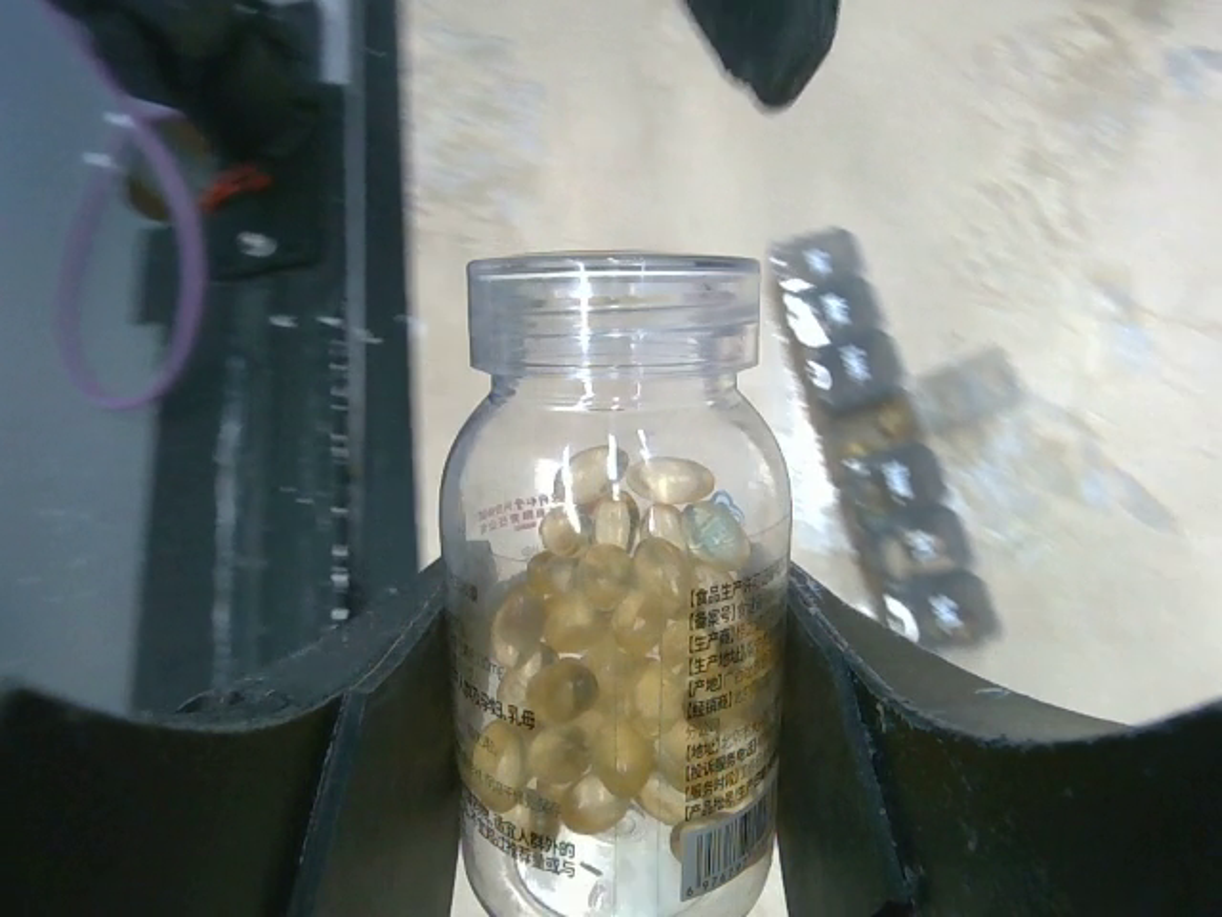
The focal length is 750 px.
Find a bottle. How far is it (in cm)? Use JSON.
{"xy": [617, 507], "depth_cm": 8.7}
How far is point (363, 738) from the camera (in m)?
0.072
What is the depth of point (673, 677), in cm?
9.1
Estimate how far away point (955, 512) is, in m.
0.330
